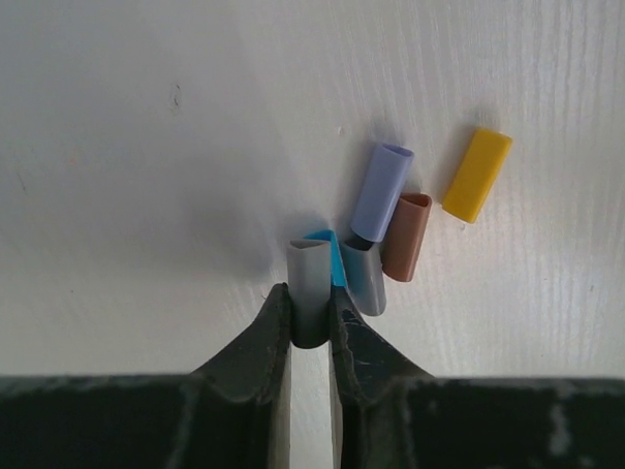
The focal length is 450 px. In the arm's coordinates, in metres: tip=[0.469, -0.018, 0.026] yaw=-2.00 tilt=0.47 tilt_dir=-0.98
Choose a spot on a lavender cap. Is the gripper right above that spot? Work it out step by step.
Lavender cap: at (381, 190)
Where the gripper would land: (305, 277)
Gap right in the image ≈ 0.023 m
Gap up in the image ≈ 0.034 m
Image right, in the arm's axes = (cos(yaw), sin(yaw)) = (cos(-2.00), sin(-2.00)) = (-0.416, -0.909)
Image up, in the arm's axes = (-sin(yaw), cos(yaw)) = (0.909, -0.416)
Move = gap right × image right + gap up × image up = 0.023 × (-0.416, -0.909) + 0.034 × (0.909, -0.416) = (0.021, -0.035) m
New position = tip + move = (0.469, -0.018) + (0.021, -0.035) = (0.490, -0.053) m
Distance to move = √(0.021² + (-0.035)²) = 0.041 m
Lined up (within 0.02 m)? 0.041 ≥ 0.02, so no
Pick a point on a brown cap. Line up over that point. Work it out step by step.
Brown cap: at (406, 237)
Where the gripper would land: (305, 277)
Gap right in the image ≈ 0.034 m
Gap up in the image ≈ 0.015 m
Image right, in the arm's axes = (cos(yaw), sin(yaw)) = (cos(-2.00), sin(-2.00)) = (-0.416, -0.909)
Image up, in the arm's axes = (-sin(yaw), cos(yaw)) = (0.909, -0.416)
Move = gap right × image right + gap up × image up = 0.034 × (-0.416, -0.909) + 0.015 × (0.909, -0.416) = (-0.001, -0.037) m
New position = tip + move = (0.469, -0.018) + (-0.001, -0.037) = (0.468, -0.055) m
Distance to move = √((-0.001)² + (-0.037)²) = 0.037 m
Lined up already (within 0.02 m)? 0.037 ≥ 0.02, so no
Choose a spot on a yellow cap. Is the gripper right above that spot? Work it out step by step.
Yellow cap: at (476, 175)
Where the gripper would land: (305, 277)
Gap right in the image ≈ 0.058 m
Gap up in the image ≈ 0.035 m
Image right, in the arm's axes = (cos(yaw), sin(yaw)) = (cos(-2.00), sin(-2.00)) = (-0.416, -0.909)
Image up, in the arm's axes = (-sin(yaw), cos(yaw)) = (0.909, -0.416)
Move = gap right × image right + gap up × image up = 0.058 × (-0.416, -0.909) + 0.035 × (0.909, -0.416) = (0.008, -0.067) m
New position = tip + move = (0.469, -0.018) + (0.008, -0.067) = (0.477, -0.085) m
Distance to move = √(0.008² + (-0.067)²) = 0.067 m
Lined up (within 0.02 m)? 0.067 ≥ 0.02, so no
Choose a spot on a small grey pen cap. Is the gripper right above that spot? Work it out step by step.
Small grey pen cap: at (308, 261)
Where the gripper would land: (305, 277)
Gap right in the image ≈ -0.005 m
Gap up in the image ≈ 0.024 m
Image right, in the arm's axes = (cos(yaw), sin(yaw)) = (cos(-2.00), sin(-2.00)) = (-0.416, -0.909)
Image up, in the arm's axes = (-sin(yaw), cos(yaw)) = (0.909, -0.416)
Move = gap right × image right + gap up × image up = -0.005 × (-0.416, -0.909) + 0.024 × (0.909, -0.416) = (0.024, -0.005) m
New position = tip + move = (0.469, -0.018) + (0.024, -0.005) = (0.493, -0.023) m
Distance to move = √(0.024² + (-0.005)²) = 0.025 m
Lined up (within 0.02 m)? 0.025 ≥ 0.02, so no
